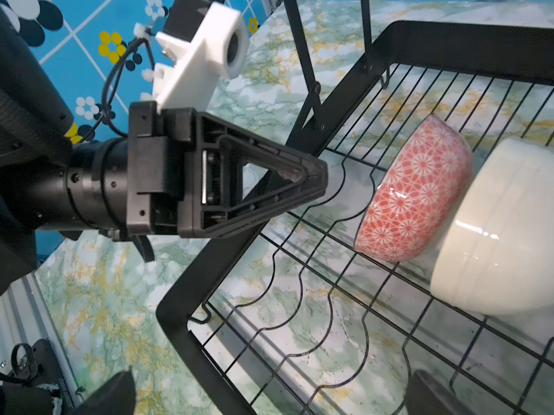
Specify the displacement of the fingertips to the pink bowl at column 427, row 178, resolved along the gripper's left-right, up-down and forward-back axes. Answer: 4.1 inches right, then 1.3 inches up, then 4.5 inches forward
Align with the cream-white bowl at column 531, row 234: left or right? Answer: right
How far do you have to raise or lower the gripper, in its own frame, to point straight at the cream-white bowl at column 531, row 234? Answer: 0.7 inches up
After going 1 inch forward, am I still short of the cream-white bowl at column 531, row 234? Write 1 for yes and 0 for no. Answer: 1
